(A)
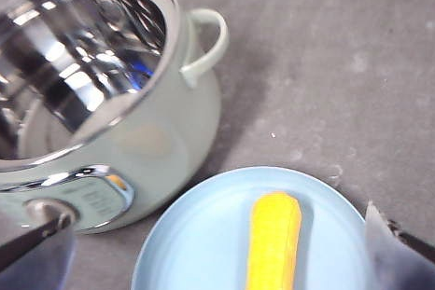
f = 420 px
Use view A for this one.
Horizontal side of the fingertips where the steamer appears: left
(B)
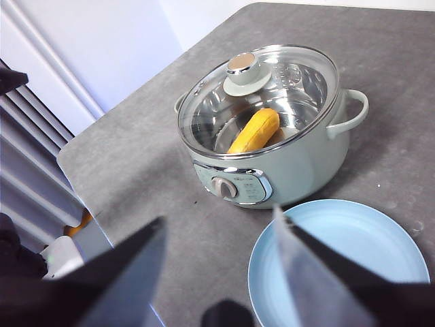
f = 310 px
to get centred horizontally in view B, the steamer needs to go left.
